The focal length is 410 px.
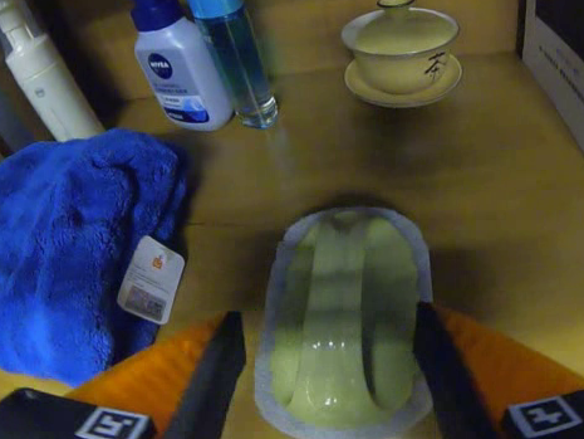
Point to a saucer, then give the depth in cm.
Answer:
(403,100), 27.3 cm

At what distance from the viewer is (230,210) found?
10.40 inches

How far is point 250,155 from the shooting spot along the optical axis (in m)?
0.296

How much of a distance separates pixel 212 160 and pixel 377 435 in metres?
0.239

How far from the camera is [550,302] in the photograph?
170mm

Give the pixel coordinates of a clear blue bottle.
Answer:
[234,45]

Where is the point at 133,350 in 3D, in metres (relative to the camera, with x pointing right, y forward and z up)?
(-0.080, 0.188, -0.078)

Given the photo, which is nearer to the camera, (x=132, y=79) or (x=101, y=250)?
(x=101, y=250)

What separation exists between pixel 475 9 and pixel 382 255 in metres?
0.268

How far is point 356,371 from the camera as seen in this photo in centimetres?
13.1

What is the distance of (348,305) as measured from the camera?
0.142 meters

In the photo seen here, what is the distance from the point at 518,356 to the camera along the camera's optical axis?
10.2cm

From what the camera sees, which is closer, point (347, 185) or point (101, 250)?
point (101, 250)

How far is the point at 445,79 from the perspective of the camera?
0.887 feet

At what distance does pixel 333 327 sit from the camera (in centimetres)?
13.7

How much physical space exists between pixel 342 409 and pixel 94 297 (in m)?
0.118

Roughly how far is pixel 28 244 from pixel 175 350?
0.129 metres

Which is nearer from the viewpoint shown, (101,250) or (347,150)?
(101,250)

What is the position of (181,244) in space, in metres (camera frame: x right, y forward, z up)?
(-0.070, 0.254, -0.020)
